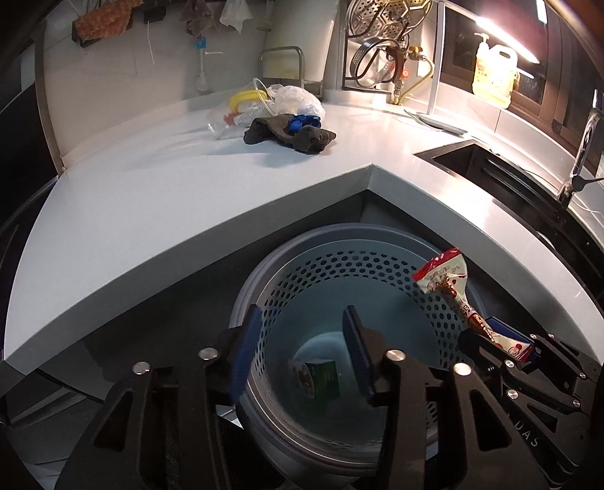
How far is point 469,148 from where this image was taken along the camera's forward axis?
435 millimetres

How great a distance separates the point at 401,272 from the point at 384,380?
252 mm

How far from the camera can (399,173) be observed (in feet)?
0.80

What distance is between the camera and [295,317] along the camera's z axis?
1.082ft

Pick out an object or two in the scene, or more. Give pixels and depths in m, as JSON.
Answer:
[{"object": "round grey perforated plastic bin", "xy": [378, 271], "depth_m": 0.311}, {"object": "small green drink carton", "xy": [315, 379], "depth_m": 0.337}]

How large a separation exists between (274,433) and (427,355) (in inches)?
9.86

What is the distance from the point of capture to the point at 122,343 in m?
0.16

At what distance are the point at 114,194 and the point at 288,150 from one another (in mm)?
232

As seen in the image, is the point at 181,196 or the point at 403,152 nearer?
the point at 181,196

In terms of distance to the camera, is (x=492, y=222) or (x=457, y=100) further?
(x=457, y=100)

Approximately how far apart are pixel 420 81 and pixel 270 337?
83.5cm

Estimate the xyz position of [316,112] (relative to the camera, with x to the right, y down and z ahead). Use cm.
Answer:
(2.1, -21.4, 30.8)

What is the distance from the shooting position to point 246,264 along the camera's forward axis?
23.3 cm

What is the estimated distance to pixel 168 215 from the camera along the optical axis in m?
0.18

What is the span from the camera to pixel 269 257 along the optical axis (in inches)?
9.42

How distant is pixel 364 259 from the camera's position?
0.30 m

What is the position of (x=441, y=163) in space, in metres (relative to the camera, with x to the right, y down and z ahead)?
(0.245, -0.157, 0.333)

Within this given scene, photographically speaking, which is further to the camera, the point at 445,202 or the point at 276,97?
the point at 276,97
